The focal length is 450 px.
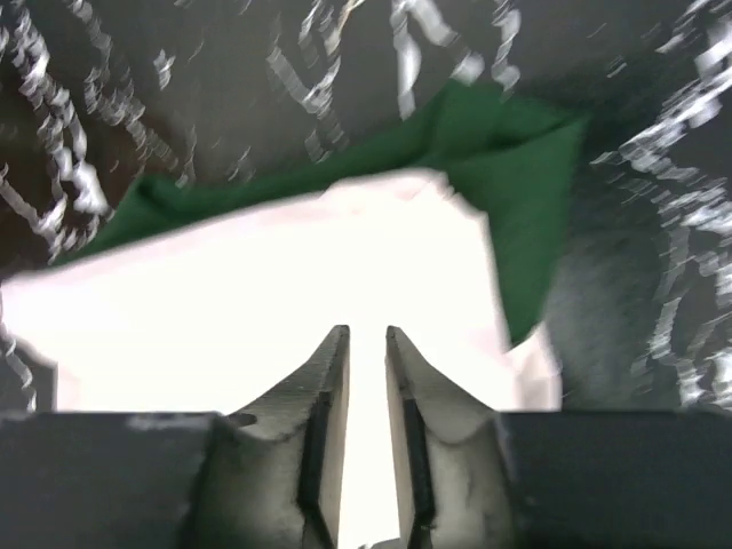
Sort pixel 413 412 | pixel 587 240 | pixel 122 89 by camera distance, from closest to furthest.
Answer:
pixel 413 412 → pixel 587 240 → pixel 122 89

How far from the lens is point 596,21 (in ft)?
0.631

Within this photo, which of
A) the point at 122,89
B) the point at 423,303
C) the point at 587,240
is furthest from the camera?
the point at 122,89

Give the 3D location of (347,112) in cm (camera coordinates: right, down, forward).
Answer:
(-1.2, -8.2, 22.1)

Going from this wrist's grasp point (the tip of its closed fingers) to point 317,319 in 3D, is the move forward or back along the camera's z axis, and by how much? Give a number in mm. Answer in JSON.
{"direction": "forward", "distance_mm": 48}

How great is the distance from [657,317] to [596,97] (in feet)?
0.340

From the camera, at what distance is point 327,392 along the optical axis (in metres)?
0.094

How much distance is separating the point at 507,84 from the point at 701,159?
90mm

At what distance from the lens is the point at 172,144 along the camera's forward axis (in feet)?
0.798

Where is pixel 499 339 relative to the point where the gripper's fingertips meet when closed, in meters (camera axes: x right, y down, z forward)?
(0.057, 0.006, 0.043)

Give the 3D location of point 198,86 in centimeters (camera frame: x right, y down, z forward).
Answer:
(-9.1, -10.2, 23.5)

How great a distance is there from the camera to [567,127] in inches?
7.73

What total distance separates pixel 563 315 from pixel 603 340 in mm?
22

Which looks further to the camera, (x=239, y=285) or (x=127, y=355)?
(x=127, y=355)

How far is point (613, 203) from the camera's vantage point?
202mm

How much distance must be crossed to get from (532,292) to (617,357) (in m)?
0.060

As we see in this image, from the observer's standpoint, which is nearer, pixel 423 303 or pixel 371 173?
pixel 423 303

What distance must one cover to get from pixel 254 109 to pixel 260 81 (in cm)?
1.4

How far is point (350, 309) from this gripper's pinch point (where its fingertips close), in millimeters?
44

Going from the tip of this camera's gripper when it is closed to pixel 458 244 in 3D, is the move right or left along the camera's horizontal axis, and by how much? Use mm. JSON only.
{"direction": "right", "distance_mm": 37}

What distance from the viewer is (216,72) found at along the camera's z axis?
0.232 metres

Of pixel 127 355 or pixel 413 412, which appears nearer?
pixel 413 412

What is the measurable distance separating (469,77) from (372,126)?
50mm

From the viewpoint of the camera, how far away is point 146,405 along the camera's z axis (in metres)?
0.231

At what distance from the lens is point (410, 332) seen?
19.0cm

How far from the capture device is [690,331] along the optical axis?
20.3 centimetres

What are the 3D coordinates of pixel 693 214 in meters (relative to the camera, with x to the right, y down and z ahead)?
(0.143, -0.029, 0.196)
